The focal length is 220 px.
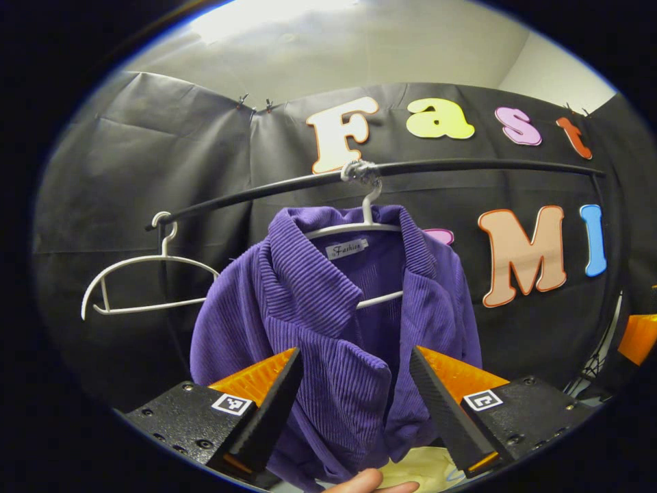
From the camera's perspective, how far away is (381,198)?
579 mm

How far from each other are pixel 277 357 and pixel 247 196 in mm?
229

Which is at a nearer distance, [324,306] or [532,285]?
[324,306]

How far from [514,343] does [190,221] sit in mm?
1000

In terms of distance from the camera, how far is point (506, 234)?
1.394ft

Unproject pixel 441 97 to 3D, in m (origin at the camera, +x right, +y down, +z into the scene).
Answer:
(0.378, -0.616, 0.528)

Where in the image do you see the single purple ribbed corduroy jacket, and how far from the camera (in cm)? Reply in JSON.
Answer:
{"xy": [327, 322], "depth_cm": 14.9}

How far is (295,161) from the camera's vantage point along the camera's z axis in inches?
27.42

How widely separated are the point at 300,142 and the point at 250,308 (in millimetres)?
722

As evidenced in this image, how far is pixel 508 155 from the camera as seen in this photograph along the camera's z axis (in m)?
0.45

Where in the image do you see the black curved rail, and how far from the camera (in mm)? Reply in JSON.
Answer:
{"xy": [464, 166], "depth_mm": 216}

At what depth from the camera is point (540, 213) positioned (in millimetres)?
386

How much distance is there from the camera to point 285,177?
27.33 inches

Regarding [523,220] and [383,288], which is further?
[523,220]

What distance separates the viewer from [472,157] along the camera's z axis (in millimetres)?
490

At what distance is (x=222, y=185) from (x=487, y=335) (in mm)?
935

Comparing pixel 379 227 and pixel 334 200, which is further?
pixel 334 200

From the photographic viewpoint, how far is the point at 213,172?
0.59 m

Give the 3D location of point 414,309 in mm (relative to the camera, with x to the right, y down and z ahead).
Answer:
(85, 72, 199)
